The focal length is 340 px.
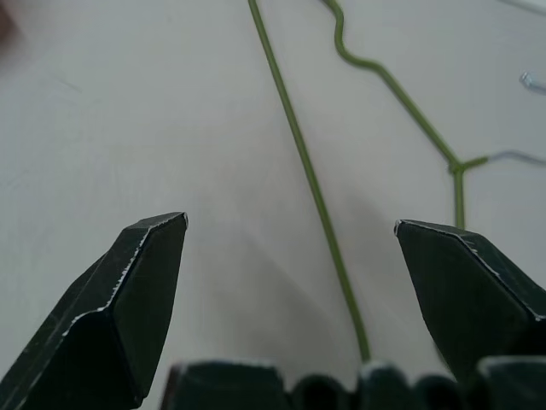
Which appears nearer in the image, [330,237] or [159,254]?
[159,254]

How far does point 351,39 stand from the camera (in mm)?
189

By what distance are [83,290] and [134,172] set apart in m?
0.105

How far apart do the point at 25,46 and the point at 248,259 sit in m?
0.154

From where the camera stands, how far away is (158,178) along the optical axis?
0.154m

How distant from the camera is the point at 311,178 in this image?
16.2 centimetres

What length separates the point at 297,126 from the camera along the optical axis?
0.170 metres

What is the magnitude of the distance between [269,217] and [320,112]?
0.207ft

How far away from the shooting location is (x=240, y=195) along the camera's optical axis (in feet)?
0.507

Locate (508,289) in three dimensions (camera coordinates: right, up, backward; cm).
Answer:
(4.3, -1.5, -6.0)

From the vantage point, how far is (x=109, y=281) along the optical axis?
6.1 cm

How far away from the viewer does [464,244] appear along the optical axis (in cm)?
7.1

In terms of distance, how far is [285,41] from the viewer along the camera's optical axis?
18.4cm

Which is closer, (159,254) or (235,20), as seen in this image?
(159,254)

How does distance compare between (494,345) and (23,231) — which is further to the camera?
(23,231)

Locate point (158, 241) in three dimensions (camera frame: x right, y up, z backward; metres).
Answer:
(-0.025, -0.008, -0.076)

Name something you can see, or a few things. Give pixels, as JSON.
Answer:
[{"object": "hanger", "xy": [314, 192]}]

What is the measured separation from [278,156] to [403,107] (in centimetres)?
7.5
